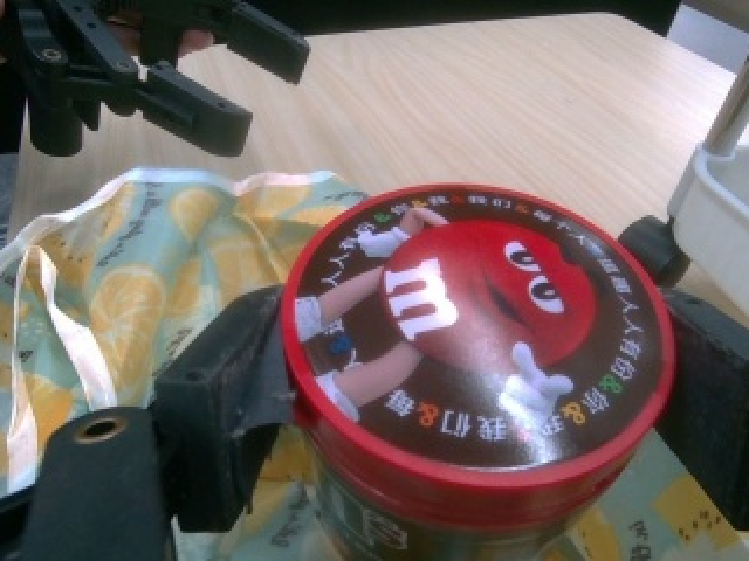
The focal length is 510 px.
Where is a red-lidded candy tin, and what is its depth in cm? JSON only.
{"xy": [476, 330], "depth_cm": 7.7}
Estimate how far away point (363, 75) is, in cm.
42.2
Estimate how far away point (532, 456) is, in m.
0.065
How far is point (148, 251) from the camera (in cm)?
17.3
